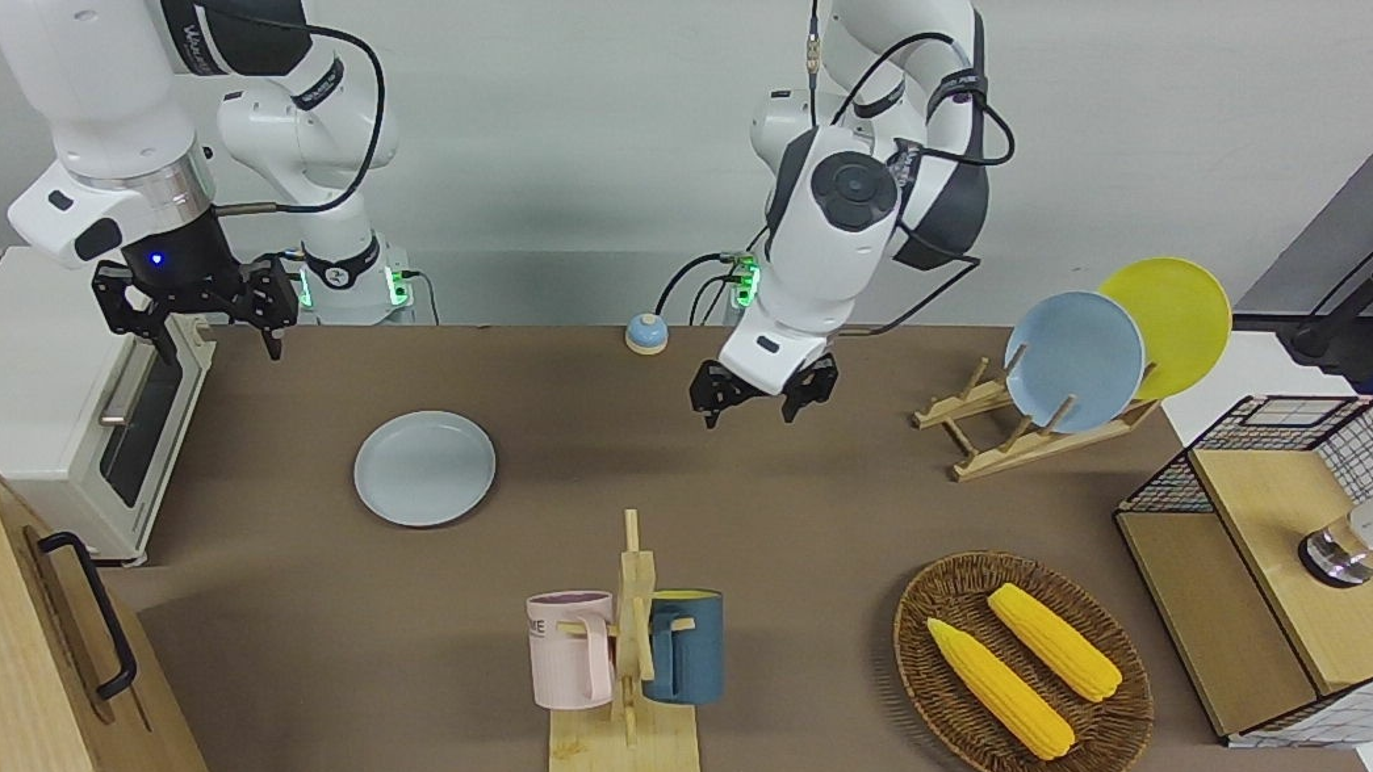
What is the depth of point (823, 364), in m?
0.84
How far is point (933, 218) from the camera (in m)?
0.68
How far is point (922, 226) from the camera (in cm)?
69.0
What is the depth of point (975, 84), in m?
0.72
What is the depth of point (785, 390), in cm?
84.7
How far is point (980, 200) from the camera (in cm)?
68.1
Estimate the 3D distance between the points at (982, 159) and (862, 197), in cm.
15.8
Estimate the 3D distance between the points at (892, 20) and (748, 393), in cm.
36.9
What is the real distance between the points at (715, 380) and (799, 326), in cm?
12.7
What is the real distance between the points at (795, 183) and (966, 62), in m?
0.21
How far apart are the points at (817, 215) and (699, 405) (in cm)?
27.5
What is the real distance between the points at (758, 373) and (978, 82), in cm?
32.4
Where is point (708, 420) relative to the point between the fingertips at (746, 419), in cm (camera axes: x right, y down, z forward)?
-4.8, 0.3, -2.3
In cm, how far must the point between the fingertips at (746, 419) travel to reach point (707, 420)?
5.4
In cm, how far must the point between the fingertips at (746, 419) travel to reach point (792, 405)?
5.5
